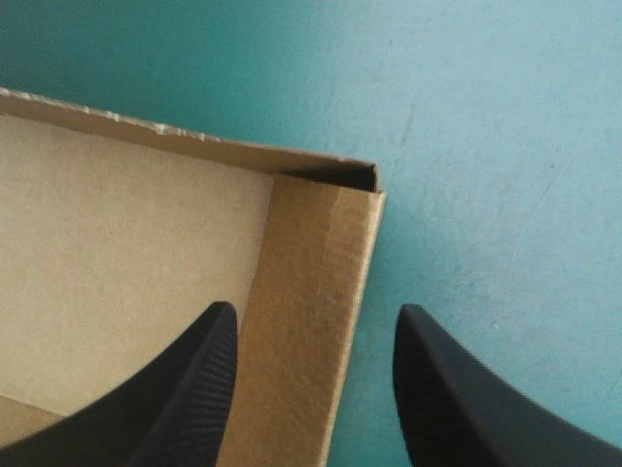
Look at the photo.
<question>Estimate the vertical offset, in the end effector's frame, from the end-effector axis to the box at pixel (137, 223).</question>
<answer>3.8 cm down</answer>
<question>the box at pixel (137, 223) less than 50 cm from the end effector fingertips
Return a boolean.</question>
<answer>True</answer>
